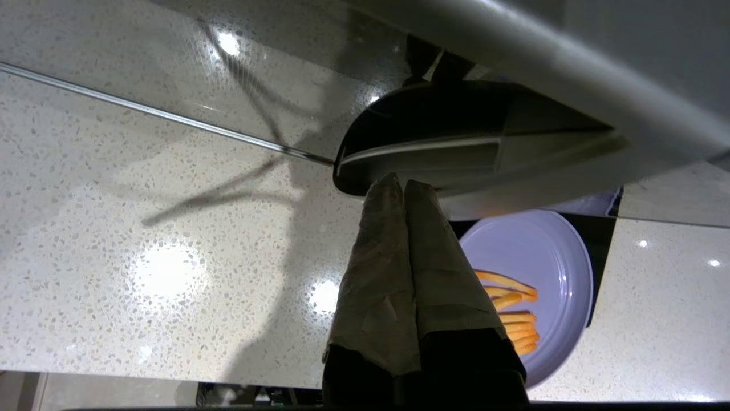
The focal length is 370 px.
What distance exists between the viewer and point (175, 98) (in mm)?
294

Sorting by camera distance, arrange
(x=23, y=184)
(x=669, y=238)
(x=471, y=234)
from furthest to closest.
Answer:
(x=669, y=238), (x=471, y=234), (x=23, y=184)

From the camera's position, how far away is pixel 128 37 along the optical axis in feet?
0.907

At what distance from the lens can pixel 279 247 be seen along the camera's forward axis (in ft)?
1.092

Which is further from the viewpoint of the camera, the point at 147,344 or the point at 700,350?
the point at 700,350

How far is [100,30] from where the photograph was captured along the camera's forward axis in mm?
271

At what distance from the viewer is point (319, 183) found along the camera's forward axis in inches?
13.29

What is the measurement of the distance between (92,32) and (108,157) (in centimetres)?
9.0

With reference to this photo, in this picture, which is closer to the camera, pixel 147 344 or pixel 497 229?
pixel 147 344

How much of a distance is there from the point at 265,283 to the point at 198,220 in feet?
0.257

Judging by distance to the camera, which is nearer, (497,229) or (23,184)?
(23,184)

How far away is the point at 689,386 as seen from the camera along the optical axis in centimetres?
50.8

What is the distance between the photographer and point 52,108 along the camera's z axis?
0.273 metres

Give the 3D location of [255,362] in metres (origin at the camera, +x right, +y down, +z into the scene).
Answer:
(-0.099, 0.138, 0.334)

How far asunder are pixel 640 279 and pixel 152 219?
0.546 metres

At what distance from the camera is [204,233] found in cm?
31.2

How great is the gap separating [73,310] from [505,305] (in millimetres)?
382

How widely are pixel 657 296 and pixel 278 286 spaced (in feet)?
1.558

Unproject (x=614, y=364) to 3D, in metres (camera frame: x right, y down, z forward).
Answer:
(0.309, 0.193, 0.462)

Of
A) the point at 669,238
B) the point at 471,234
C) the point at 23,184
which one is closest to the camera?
the point at 23,184

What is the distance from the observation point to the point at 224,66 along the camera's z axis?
0.978ft

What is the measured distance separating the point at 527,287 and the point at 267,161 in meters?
0.290

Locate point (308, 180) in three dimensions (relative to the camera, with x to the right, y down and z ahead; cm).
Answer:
(-5.2, -2.7, 33.5)
